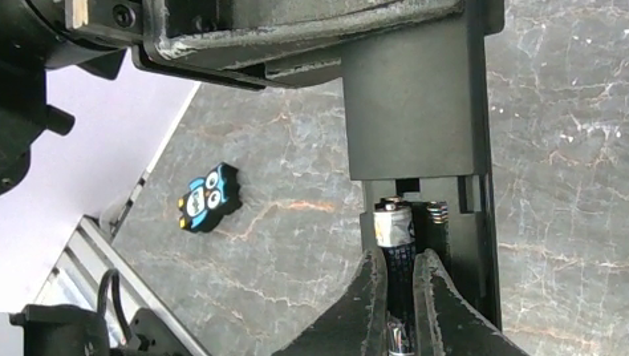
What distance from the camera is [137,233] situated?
673 mm

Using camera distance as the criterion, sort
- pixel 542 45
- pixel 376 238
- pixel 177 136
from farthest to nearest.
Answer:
1. pixel 177 136
2. pixel 542 45
3. pixel 376 238

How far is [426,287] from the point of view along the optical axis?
11.2cm

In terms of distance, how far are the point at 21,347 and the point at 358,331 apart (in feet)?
1.306

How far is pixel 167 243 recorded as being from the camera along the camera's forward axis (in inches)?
24.73

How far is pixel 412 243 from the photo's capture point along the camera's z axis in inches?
5.52

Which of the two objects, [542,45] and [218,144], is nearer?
[542,45]

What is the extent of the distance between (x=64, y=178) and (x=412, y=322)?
0.719m

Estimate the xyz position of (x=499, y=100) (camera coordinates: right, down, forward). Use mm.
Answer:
(138, -58, 413)

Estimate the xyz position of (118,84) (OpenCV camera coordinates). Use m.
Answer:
(-0.225, -0.109, 0.723)

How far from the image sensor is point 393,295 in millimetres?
108

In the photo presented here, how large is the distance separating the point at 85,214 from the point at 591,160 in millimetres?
628

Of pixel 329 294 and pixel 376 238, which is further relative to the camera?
pixel 329 294

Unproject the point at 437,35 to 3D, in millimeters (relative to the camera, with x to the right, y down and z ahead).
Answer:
(29, -34, 133)

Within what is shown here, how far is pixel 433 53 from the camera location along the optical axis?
13.4 cm

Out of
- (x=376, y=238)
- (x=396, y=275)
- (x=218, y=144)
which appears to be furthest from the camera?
(x=218, y=144)

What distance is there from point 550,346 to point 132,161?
22.99 inches

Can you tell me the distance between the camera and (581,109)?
36.6 cm

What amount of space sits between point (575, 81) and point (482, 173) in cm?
29.1

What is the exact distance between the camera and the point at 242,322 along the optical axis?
1.677 ft

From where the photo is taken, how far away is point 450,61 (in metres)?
0.132

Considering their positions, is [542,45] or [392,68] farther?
[542,45]

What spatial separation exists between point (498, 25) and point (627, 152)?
0.245 meters
